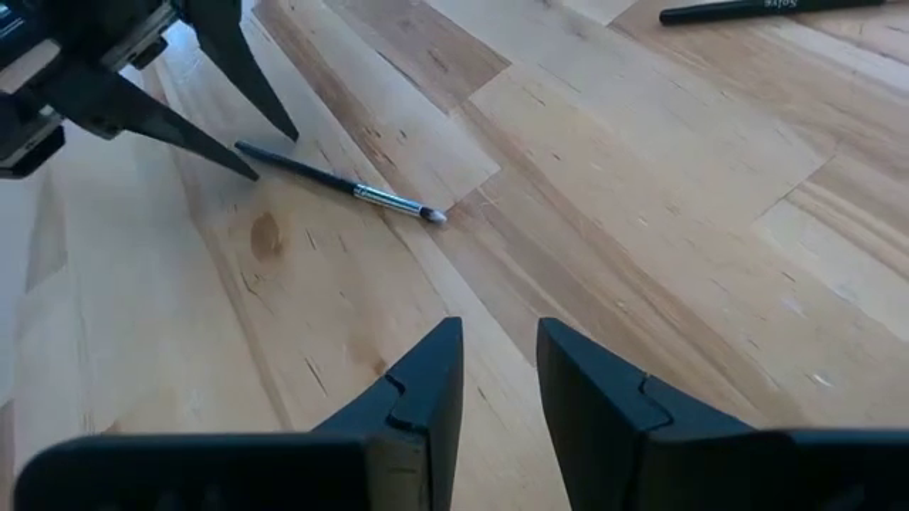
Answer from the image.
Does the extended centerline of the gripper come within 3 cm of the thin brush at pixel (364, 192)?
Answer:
No.
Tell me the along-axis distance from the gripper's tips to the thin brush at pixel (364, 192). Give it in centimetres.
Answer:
12.1 cm.
